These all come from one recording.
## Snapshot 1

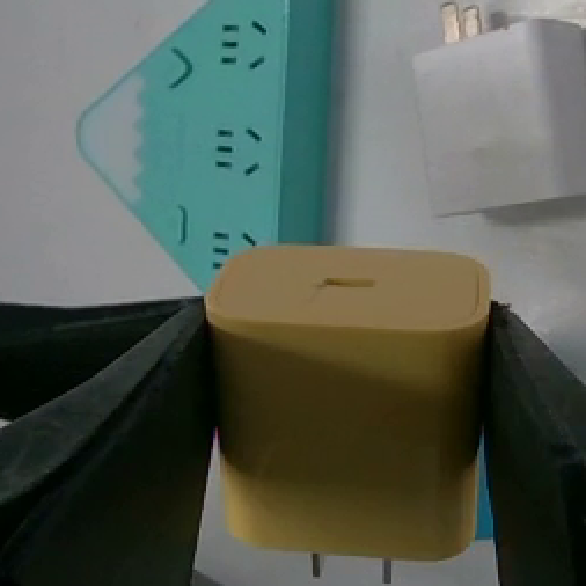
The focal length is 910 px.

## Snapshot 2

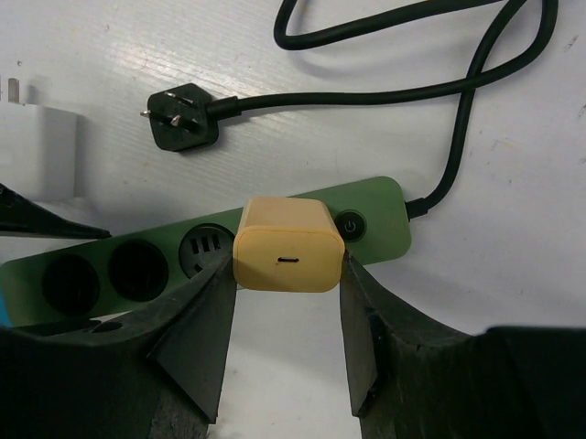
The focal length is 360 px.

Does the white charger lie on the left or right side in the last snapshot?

left

